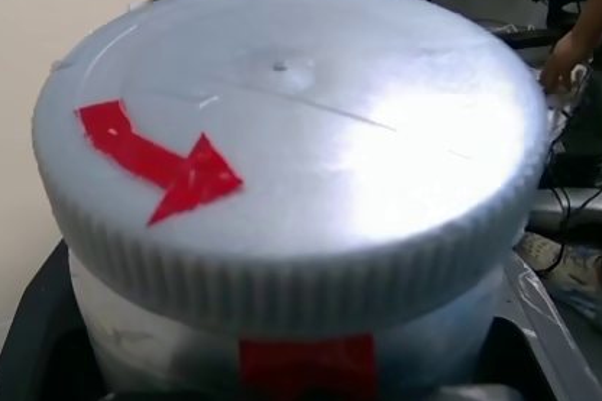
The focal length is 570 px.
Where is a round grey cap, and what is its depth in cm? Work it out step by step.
Position in the image: (336, 178)
Edges: (38, 159), (543, 159)
Span in the image = 543 - 38 = 505 px
Physical span: about 5.7 cm
Depth = focal length * physical span / span in the image = 570 * 5.7 / 505 = 6.4 cm
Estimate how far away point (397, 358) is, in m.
0.07
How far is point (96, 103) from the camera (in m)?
0.07
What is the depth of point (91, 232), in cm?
6.1
